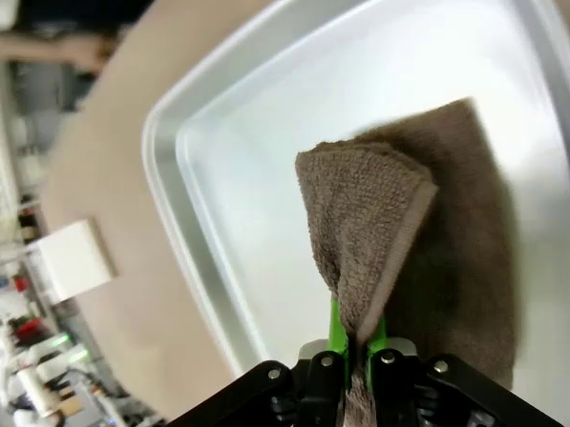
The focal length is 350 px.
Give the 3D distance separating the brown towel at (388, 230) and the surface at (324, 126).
0.098 m
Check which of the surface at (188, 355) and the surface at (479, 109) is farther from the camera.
the surface at (188, 355)
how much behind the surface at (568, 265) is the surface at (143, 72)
0.162 m
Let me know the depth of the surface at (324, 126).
0.194 m
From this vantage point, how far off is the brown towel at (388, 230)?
0.115 m
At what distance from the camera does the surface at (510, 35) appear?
0.117 m
